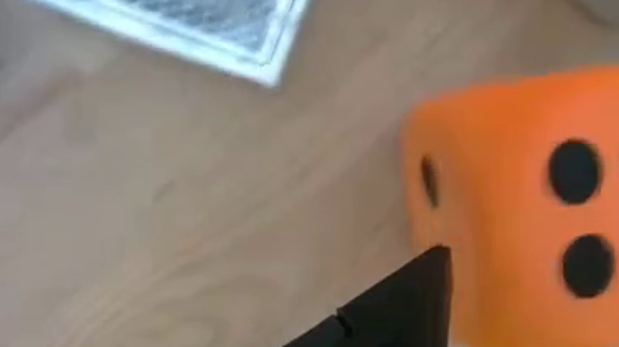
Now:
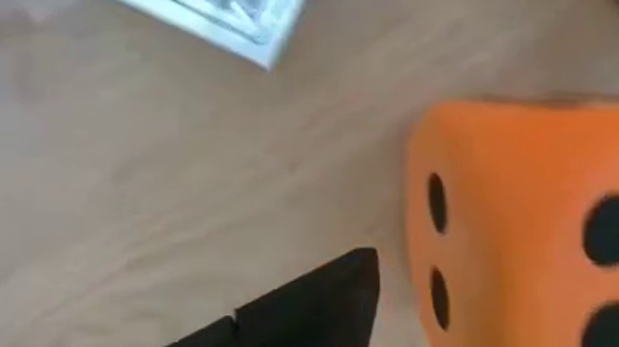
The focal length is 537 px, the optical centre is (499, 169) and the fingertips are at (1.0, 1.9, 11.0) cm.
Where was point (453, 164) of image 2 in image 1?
[437, 146]
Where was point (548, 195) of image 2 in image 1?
[514, 148]
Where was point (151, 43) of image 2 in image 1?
[176, 83]
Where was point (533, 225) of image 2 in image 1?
[505, 175]
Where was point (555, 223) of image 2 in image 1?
[523, 173]
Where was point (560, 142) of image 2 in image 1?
[519, 105]
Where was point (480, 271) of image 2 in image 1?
[469, 230]
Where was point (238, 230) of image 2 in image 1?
[264, 233]
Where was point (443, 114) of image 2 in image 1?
[426, 107]
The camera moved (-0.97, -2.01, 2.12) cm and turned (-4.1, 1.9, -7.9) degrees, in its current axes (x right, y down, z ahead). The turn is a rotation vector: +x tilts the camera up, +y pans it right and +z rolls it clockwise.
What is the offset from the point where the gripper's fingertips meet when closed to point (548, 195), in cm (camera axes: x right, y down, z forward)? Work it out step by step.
Same point in image 1: (514, 148)
Lens distortion: small
With the camera's turn undone = (514, 148) rotated by (4.1, -1.9, 7.9) degrees = (502, 111)
Disparity in y = 111 - 195 = -84 px
Pixels from centre = 111 - 169 = -58 px
Depth = (focal length * move down - pixels from centre * move ahead) / disparity = (537 * (-2.01) - (-58) * 2.12) / (-84) = (-1079.37 - (-122.96)) / (-84) = -956.41 / (-84) = 11.4 cm
Right of the camera = (x - centre x) * depth / focal length = (548 - 499) * 11.4 / 537 = 1.0 cm
Down from the camera = (y - centre y) * depth / focal length = (195 - 169) * 11.4 / 537 = 0.6 cm
Offset = (right, down, depth) - fingertips = (1.0, 0.6, 11.4) - (1.0, 1.9, 11.0) = (0.0, -1.3, 0.4) cm
Is that point where the fingertips would close? maybe
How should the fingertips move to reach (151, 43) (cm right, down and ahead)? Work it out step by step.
Same point in image 1: (176, 83)
Lens distortion: small
With the camera's turn undone = (176, 83) rotated by (4.1, -1.9, 7.9) degrees = (164, -6)
Disparity in y = -6 - 43 = -49 px
Pixels from centre = -6 - 169 = -175 px
Depth = (focal length * move down - pixels from centre * move ahead) / disparity = (537 * (-2.01) - (-175) * 2.12) / (-49) = (-1079.37 - (-371)) / (-49) = -708.37 / (-49) = 14.5 cm
Right of the camera = (x - centre x) * depth / focal length = (151 - 499) * 14.5 / 537 = -9.4 cm
Down from the camera = (y - centre y) * depth / focal length = (43 - 169) * 14.5 / 537 = -3.4 cm
Offset = (right, down, depth) - fingertips = (-9.4, -3.4, 14.5) - (1.0, 1.9, 11.0) = (-10.4, -5.3, 3.5) cm
Is that point where the fingertips would close? no
